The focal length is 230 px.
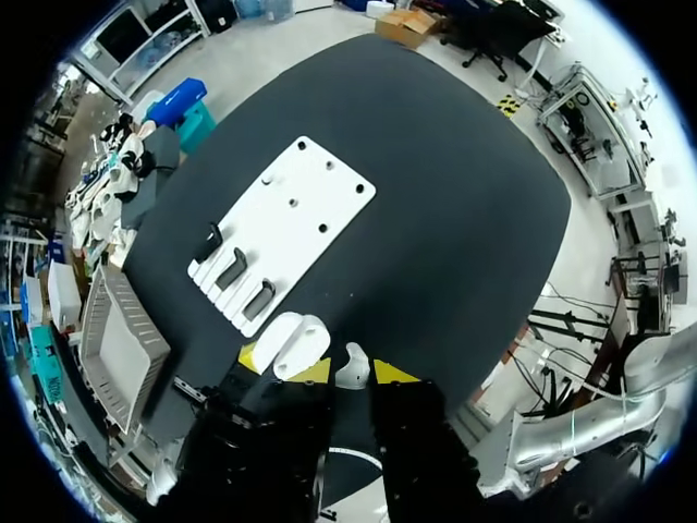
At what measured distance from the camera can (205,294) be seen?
1.054 feet

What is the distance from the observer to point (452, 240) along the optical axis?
33.9 cm

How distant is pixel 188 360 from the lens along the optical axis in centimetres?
31.7

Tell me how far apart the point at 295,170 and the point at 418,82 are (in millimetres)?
332

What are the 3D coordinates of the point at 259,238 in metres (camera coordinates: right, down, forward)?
(-0.139, -0.053, 0.318)

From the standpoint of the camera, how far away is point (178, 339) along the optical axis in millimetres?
317

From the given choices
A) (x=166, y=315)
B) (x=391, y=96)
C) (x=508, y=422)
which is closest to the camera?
(x=166, y=315)

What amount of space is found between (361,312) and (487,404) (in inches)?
55.92

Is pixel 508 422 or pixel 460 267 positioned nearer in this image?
pixel 460 267

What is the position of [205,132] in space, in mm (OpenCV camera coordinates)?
(-764, -730, 836)

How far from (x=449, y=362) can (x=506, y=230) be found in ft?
0.837

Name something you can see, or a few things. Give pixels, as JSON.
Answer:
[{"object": "earbud", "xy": [351, 365]}]

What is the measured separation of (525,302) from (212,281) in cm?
55.0

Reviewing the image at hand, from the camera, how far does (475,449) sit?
0.397 m

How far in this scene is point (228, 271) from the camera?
0.291 m

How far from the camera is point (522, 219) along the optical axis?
0.347m

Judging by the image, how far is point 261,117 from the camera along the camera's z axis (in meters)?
0.329

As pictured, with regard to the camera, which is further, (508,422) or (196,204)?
(508,422)
